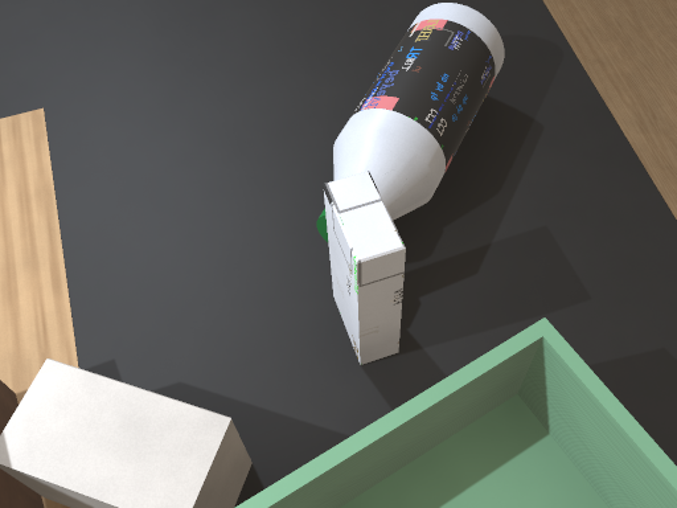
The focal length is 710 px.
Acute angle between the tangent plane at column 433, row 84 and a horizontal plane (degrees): 18 degrees
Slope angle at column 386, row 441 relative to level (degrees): 89 degrees
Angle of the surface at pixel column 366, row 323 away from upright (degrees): 0 degrees
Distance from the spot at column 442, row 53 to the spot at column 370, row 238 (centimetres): 14.9 centimeters
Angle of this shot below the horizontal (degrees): 57 degrees
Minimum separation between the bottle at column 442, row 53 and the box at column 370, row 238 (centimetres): 0.5 centimeters
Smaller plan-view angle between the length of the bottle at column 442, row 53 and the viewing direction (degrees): 30 degrees
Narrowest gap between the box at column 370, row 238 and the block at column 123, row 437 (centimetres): 6.7 centimeters
